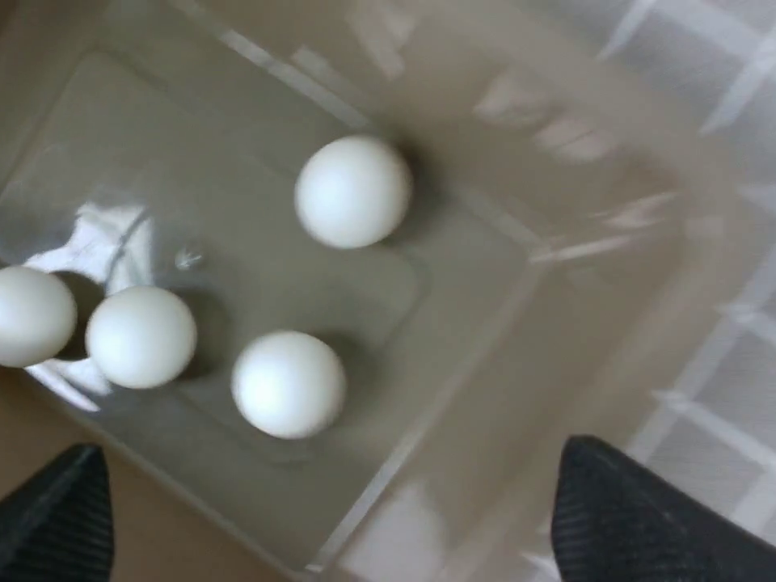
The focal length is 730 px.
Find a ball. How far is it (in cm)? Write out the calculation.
Location: (21, 308)
Endpoints: (12, 366), (29, 268)
Apparent size = √((29 − 12)² + (366 − 268)²) = 99 px
True size ≈ 3.9 cm
Depth = focal length × true size / apparent size = 730 × 3.9 / 99 = 28.8 cm
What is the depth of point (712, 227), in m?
0.193
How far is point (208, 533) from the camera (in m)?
0.298
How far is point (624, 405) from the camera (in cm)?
19.9
